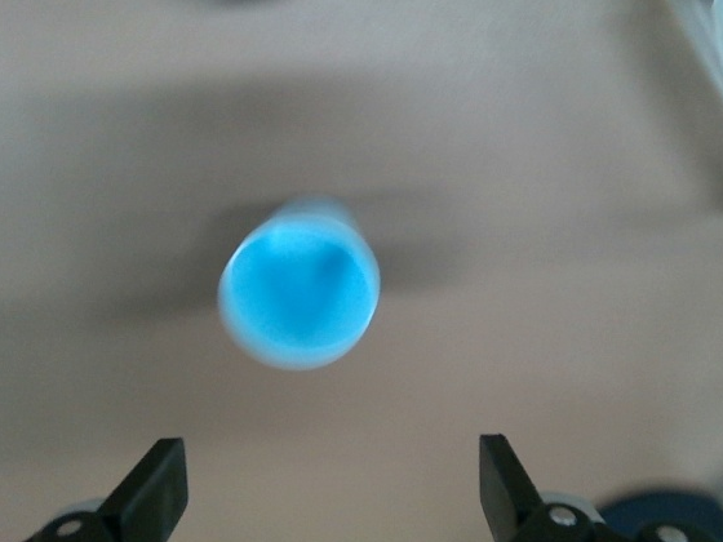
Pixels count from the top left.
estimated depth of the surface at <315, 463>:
391 mm
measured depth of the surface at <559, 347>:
359 mm
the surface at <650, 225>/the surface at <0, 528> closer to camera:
the surface at <650, 225>
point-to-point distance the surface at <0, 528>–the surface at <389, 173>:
418 mm
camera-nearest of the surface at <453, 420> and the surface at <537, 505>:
the surface at <537, 505>
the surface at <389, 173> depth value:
308 mm
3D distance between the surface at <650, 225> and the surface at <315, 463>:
297 mm
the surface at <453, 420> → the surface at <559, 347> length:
95 mm
